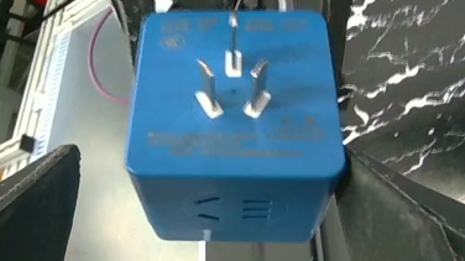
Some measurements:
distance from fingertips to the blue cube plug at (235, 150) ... 0.9 inches
